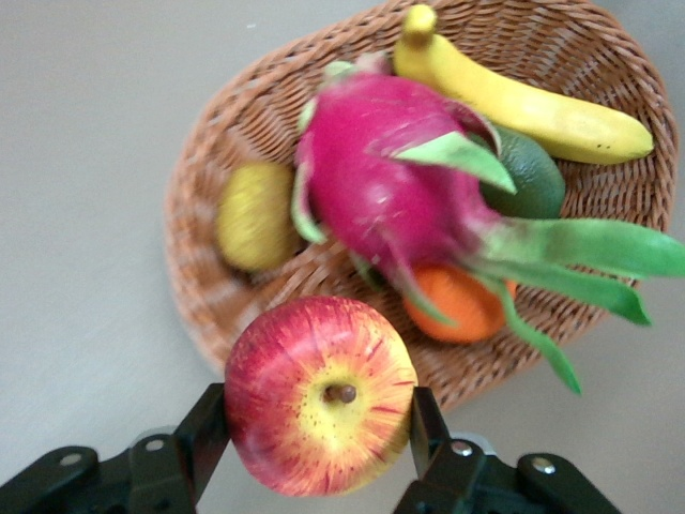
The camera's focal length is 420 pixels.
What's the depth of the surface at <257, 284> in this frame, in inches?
Approximately 11.4 inches
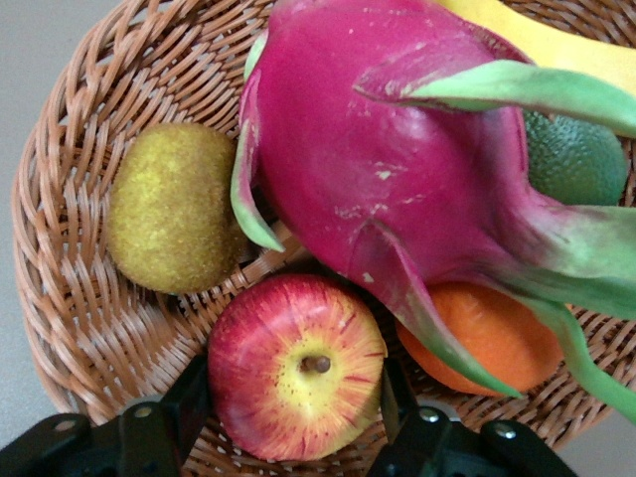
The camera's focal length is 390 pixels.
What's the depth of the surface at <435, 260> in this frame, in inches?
Approximately 4.8 inches
